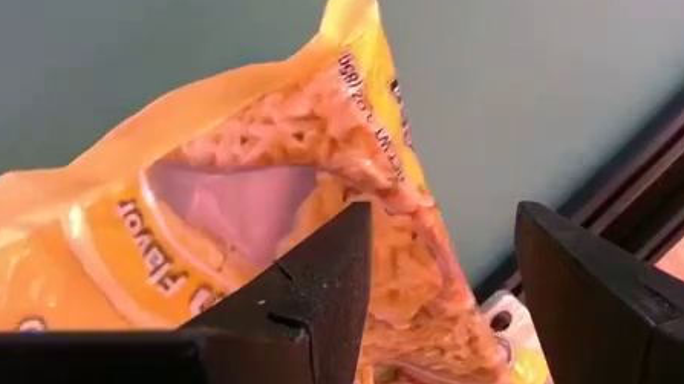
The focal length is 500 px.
Input: Tell me which way, left or right, the TCP should go for the packet at x=228, y=216.
Output: left
